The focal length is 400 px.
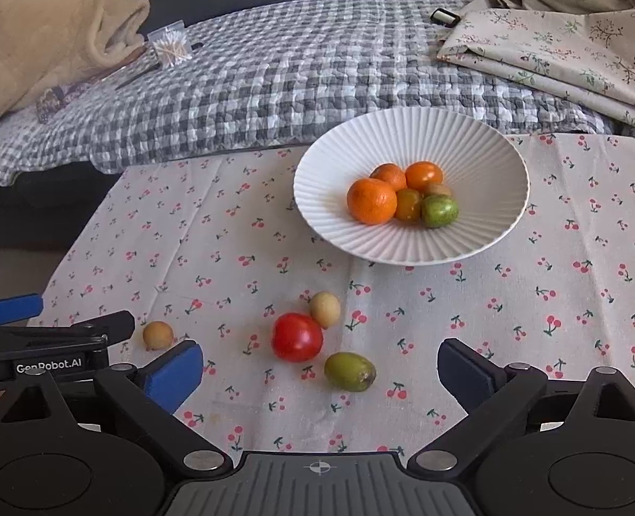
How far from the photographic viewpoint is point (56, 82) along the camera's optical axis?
838mm

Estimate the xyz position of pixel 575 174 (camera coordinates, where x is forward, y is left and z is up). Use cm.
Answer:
(34.1, -26.5, 8.5)

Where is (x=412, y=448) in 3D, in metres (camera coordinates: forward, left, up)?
(0.235, -0.062, -0.125)

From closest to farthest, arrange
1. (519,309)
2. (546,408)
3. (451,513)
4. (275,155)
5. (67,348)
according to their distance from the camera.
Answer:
(451,513)
(546,408)
(67,348)
(519,309)
(275,155)

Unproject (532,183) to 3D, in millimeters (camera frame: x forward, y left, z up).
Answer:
(354, -217, 74)

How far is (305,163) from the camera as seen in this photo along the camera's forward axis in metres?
0.380

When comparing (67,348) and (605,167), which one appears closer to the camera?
(67,348)

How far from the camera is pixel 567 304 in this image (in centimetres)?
26.9

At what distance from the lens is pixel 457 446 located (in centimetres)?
6.0

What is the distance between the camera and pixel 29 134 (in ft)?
2.471

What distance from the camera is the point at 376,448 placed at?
0.789 feet

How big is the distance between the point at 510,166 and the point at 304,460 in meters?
0.346

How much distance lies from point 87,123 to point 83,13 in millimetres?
547

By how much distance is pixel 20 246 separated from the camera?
104.5 cm

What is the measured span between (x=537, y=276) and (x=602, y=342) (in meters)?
0.080

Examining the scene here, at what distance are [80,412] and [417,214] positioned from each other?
0.307 metres

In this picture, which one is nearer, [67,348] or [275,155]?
[67,348]

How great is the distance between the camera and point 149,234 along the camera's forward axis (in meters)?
0.441

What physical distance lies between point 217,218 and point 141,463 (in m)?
0.391

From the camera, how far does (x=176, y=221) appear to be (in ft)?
1.457

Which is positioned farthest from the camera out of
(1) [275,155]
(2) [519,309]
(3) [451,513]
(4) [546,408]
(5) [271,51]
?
(5) [271,51]

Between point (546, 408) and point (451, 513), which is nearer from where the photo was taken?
point (451, 513)

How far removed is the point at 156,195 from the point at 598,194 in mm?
523
